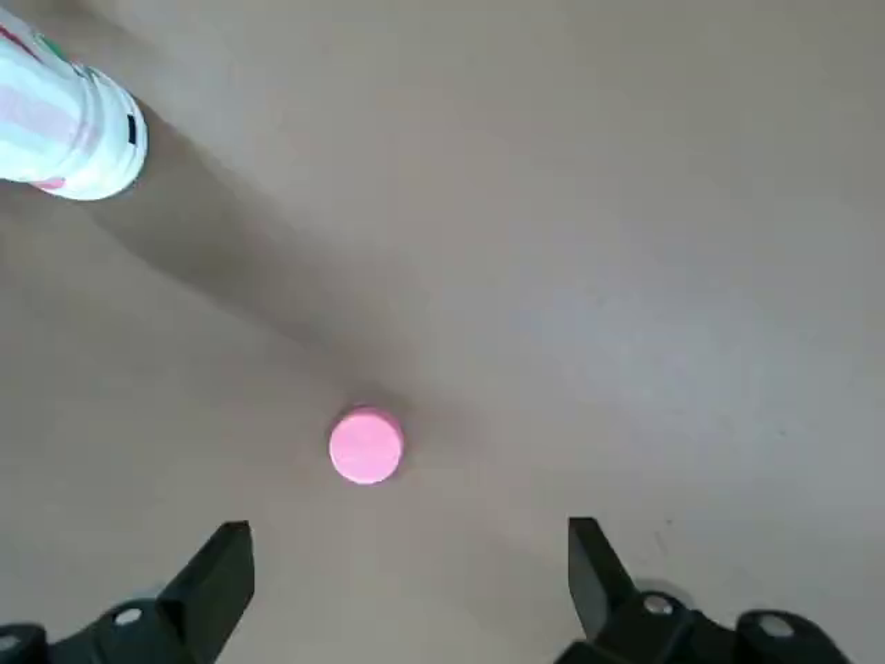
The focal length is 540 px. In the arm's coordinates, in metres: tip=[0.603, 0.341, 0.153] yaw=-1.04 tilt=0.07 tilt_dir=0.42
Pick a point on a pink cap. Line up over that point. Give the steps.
Pink cap: at (367, 447)
Where the gripper would land: (428, 421)
Offset right in the image: about -0.033 m
Offset up in the image: about -0.012 m
Image right, in the arm's axes = (cos(yaw), sin(yaw)) = (cos(-1.04), sin(-1.04)) = (0.506, -0.862)
Image up, in the arm's axes = (-sin(yaw), cos(yaw)) = (0.862, 0.506)
Move = offset right * image right + offset up * image up = -0.033 * (0.506, -0.862) + (-0.012) * (0.862, 0.506) = (-0.027, 0.022) m
New position = tip + move = (0.603, 0.341) + (-0.027, 0.022) = (0.576, 0.363) m
Distance to move = sqrt((-0.027)^2 + 0.022^2) = 0.035 m
Already lined up (within 0.02 m)? 0.035 >= 0.02, so no
